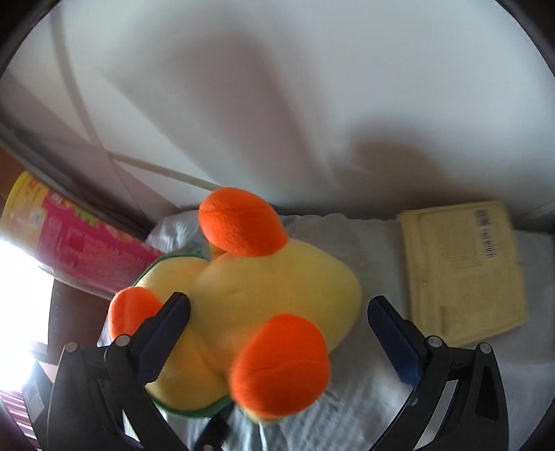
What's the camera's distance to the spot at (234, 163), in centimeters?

Looks like 17 cm.

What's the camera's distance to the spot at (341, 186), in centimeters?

Looks like 17 cm.

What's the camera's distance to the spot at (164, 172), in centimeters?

Looks like 21 cm.

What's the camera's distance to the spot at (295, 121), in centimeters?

Looks like 12 cm.

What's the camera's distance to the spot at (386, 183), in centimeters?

Looks like 15 cm.

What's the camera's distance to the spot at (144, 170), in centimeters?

Looks like 22 cm.

